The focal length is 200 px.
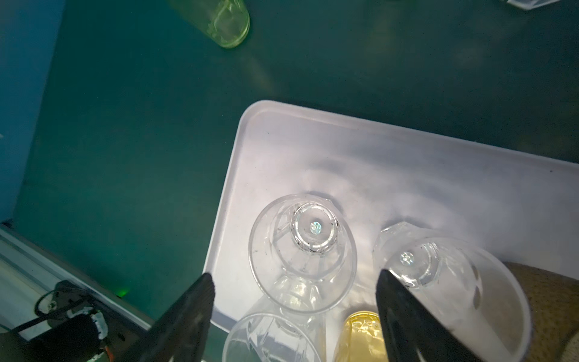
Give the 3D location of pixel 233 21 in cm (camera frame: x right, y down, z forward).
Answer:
(-6.8, -17.2, 24.9)

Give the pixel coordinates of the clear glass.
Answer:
(302, 251)

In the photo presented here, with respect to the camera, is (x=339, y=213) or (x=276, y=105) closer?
(x=339, y=213)

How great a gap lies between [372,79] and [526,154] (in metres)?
0.162

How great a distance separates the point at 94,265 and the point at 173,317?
0.389 meters

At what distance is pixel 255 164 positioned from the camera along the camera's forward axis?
265 mm

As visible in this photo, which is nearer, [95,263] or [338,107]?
[338,107]

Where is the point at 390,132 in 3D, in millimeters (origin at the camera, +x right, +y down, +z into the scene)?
(114, -40, 227)

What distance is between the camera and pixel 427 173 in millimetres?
216

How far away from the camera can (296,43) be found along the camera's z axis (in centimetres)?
26.1

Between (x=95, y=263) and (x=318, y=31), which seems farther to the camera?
(x=95, y=263)

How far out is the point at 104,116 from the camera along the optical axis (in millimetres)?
339

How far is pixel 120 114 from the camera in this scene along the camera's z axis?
0.330 meters

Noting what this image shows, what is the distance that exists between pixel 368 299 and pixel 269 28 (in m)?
0.334

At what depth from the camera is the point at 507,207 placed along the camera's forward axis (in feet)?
0.650

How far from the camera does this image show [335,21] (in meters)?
0.251

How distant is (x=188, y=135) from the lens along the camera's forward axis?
0.968 feet

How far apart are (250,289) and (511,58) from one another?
1.225 ft
